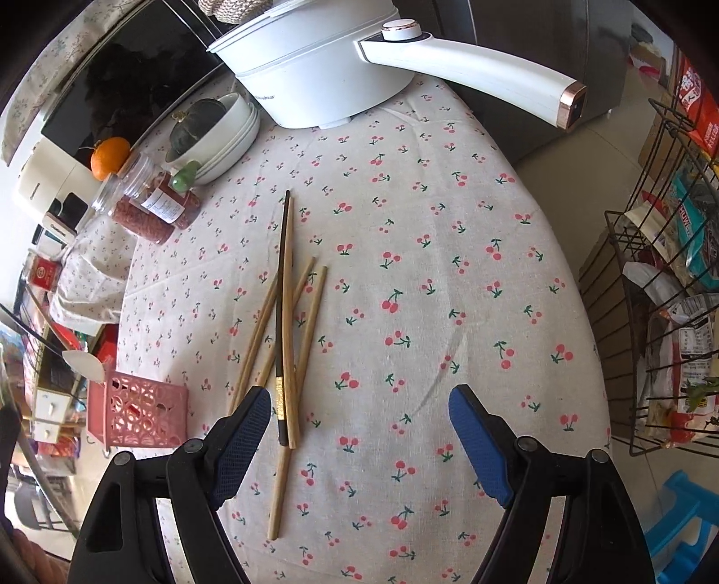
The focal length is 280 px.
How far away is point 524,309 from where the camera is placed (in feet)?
0.532

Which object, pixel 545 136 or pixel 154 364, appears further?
pixel 545 136

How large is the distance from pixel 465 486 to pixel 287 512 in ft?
0.447

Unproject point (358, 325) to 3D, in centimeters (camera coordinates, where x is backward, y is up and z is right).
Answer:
(-20.2, -0.7, -0.2)

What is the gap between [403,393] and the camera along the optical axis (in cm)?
17.6

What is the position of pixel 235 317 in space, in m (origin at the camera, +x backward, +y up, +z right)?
(-0.246, -0.002, -0.120)

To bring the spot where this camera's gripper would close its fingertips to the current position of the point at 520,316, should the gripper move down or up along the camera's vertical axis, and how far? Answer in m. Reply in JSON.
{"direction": "up", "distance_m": 0.036}

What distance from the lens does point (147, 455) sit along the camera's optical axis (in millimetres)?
243

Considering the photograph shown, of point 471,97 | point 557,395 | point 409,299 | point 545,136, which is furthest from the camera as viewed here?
point 545,136

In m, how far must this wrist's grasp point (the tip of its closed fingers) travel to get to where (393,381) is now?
0.056

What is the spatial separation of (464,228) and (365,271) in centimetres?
8.5

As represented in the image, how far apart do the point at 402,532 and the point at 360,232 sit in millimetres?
232

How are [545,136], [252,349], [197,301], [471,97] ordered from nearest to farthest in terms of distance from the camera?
[252,349]
[197,301]
[471,97]
[545,136]

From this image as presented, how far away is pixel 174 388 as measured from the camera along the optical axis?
0.743 ft

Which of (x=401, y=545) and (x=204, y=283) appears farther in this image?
(x=204, y=283)

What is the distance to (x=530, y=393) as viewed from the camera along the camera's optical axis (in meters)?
0.145

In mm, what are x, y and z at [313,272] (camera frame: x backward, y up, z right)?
(-230, 37, -41)

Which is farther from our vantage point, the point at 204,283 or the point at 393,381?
the point at 204,283

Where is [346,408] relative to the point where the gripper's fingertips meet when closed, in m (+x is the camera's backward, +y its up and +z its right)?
(-0.057, -0.028, -0.012)

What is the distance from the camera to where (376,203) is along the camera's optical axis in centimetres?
22.9

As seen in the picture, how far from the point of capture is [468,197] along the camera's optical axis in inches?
7.92

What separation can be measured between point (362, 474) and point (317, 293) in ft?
0.461

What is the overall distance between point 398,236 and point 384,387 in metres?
0.117

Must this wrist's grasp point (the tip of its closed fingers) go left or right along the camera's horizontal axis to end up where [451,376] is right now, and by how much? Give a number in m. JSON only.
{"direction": "right", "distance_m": 0.056}

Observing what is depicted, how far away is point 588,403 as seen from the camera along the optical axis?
0.417 ft

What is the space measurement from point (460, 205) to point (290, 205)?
0.165 metres

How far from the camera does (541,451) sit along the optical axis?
6.6 cm
